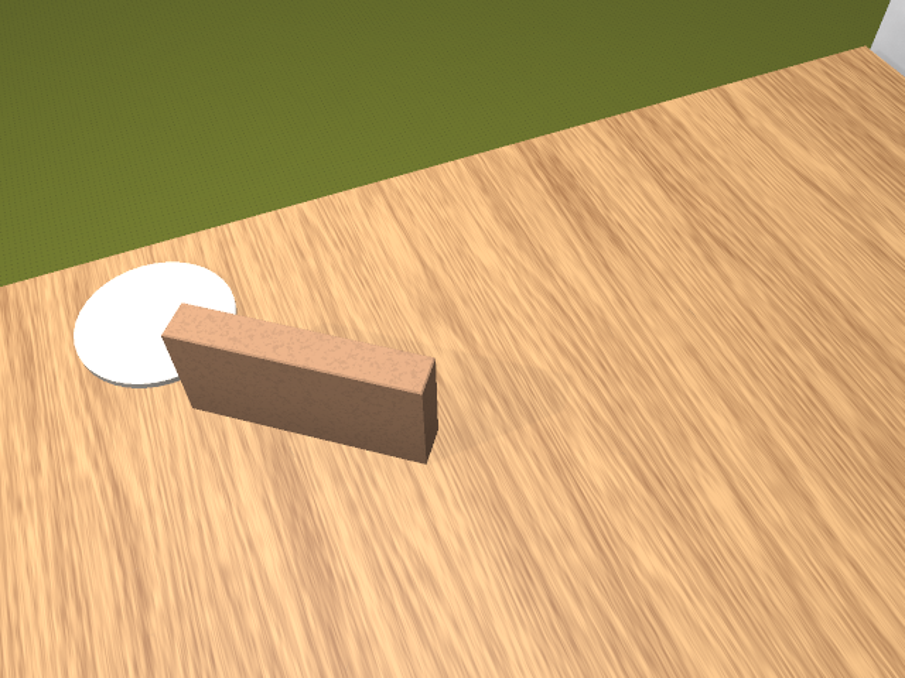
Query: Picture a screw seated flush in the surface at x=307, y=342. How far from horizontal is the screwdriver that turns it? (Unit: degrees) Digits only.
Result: 90
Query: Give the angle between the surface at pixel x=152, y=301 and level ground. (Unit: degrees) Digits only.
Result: 0
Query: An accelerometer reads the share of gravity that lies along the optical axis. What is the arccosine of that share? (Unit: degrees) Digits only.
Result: 39
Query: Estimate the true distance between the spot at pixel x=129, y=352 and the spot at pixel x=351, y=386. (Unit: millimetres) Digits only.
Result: 154
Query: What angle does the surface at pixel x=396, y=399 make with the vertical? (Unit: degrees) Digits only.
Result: 0
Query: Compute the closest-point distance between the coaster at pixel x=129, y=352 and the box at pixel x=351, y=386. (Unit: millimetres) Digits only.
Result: 8
